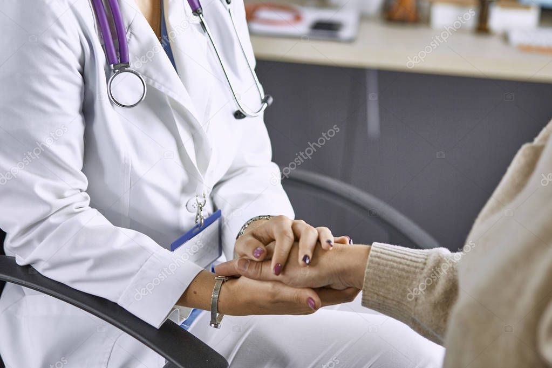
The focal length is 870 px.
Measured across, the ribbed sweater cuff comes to 73 millimetres.
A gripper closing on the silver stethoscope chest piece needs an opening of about 43 millimetres.
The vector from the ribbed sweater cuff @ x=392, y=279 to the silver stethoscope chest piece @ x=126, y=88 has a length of 351 millimetres.
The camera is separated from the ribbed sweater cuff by 911 millimetres.
